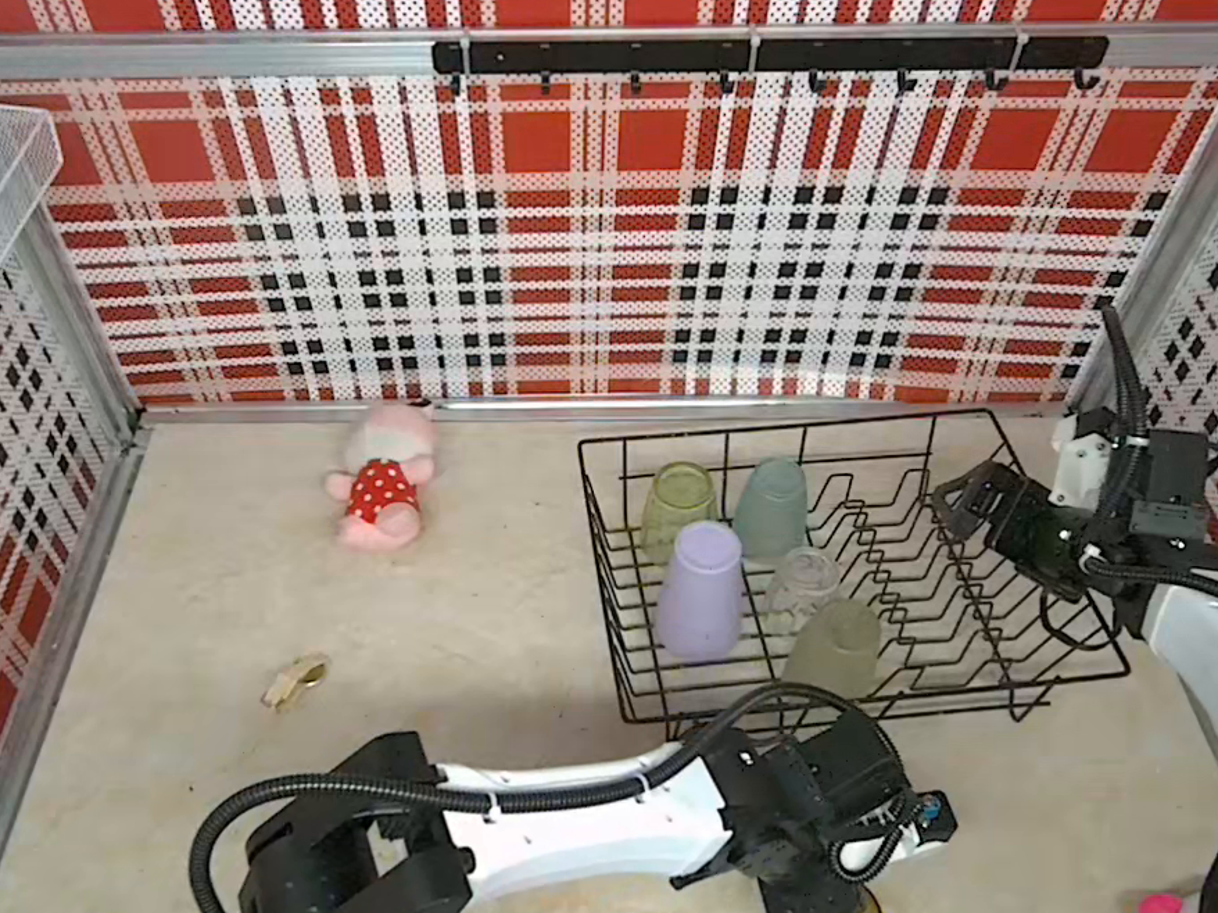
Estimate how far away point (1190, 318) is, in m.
1.085
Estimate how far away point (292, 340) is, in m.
1.211
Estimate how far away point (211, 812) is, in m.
0.472
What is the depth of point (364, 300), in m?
1.180
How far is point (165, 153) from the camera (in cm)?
100.6
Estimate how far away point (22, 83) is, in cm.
95.3
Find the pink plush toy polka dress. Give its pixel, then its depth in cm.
(387, 450), 110.7 cm
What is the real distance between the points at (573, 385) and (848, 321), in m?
0.341
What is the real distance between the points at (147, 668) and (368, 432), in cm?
33.3
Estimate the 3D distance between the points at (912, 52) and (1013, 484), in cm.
39.5
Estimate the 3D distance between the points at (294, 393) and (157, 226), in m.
0.266
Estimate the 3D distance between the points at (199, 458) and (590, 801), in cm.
84.0
